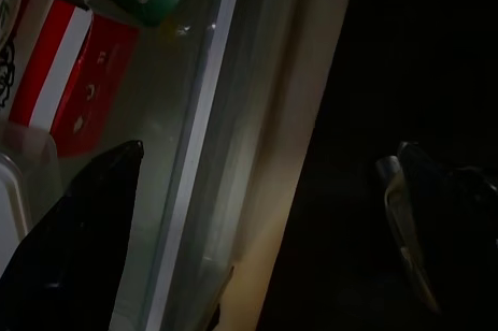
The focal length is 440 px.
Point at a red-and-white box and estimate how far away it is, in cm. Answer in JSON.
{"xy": [54, 78], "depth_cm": 26.9}
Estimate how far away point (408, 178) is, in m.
0.103
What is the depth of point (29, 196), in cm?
24.4
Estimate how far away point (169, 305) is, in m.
0.339
